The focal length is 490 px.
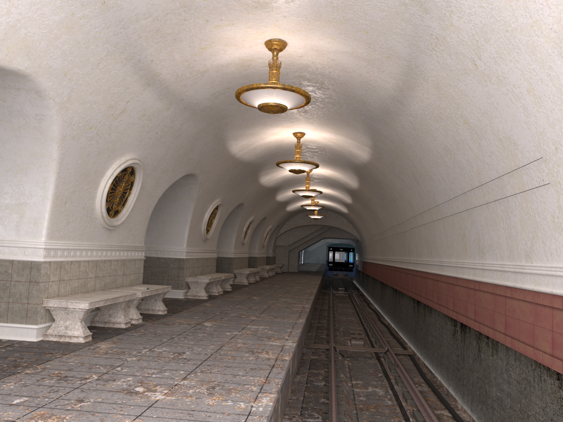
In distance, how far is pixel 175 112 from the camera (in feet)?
25.5

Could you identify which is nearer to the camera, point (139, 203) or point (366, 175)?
point (139, 203)

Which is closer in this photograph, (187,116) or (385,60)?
(385,60)

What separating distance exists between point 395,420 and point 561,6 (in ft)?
19.4

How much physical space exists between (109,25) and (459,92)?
3794 mm

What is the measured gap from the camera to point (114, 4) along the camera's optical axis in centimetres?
483

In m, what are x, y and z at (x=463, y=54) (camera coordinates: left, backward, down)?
(-1.75, -4.69, -1.51)

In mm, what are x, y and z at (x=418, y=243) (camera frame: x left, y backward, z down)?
(-3131, -11130, 747)

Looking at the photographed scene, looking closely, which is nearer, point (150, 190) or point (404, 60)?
point (404, 60)

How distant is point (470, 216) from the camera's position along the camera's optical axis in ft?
22.6

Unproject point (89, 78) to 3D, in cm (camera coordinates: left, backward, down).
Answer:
(219, -558, -152)

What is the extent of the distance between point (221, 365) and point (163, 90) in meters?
3.92

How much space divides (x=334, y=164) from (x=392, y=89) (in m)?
7.60

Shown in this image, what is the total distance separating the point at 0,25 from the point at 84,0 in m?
0.79

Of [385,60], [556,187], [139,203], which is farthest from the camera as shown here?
[139,203]

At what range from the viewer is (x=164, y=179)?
9370mm

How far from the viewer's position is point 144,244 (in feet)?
39.9

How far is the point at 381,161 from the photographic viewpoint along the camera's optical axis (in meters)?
10.8

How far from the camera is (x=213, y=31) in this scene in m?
6.00

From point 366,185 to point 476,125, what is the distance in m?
9.38

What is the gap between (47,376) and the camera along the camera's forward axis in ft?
14.5

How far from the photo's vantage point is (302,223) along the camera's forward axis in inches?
1197

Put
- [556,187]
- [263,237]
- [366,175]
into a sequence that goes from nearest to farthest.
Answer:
[556,187] → [366,175] → [263,237]
